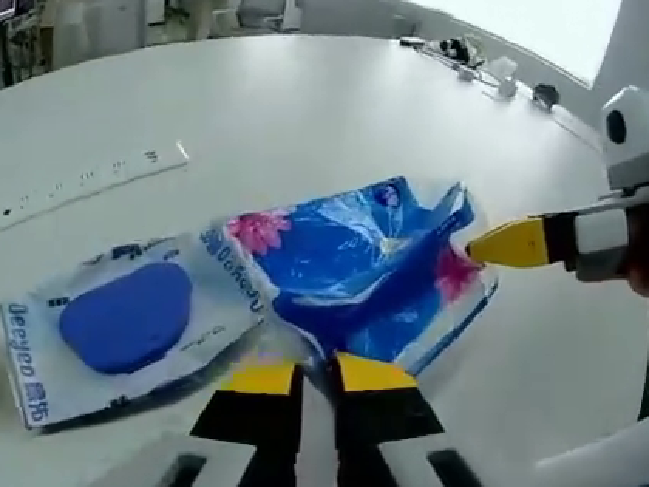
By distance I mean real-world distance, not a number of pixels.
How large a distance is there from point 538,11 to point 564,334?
7.046 ft

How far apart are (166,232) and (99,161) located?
0.16 meters

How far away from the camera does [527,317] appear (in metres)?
0.27

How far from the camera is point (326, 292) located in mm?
125

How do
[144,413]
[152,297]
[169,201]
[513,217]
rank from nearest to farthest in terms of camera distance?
[144,413], [152,297], [169,201], [513,217]

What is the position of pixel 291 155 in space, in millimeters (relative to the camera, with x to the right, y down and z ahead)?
(-40, -107, 386)

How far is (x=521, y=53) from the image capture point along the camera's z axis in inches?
59.51

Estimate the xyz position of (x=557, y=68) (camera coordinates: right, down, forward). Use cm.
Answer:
(143.3, -101.5, 139.5)

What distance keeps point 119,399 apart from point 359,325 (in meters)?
0.15

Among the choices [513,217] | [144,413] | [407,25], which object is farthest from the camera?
[407,25]

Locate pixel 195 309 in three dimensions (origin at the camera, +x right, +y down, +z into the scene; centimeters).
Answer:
(-9.0, 4.8, 21.4)

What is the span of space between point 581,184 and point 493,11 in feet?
5.91

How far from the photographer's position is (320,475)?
0.529 feet

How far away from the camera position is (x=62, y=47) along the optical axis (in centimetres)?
83.2

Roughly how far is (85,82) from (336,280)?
2.256 feet

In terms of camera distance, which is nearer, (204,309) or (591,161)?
(204,309)

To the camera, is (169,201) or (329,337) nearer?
(329,337)

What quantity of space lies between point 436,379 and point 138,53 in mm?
899

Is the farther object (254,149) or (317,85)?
(317,85)

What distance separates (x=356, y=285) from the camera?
0.430ft

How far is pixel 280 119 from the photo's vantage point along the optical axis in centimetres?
44.7

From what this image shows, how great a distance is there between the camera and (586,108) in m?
1.36

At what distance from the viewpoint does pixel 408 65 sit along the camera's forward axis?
0.85 meters
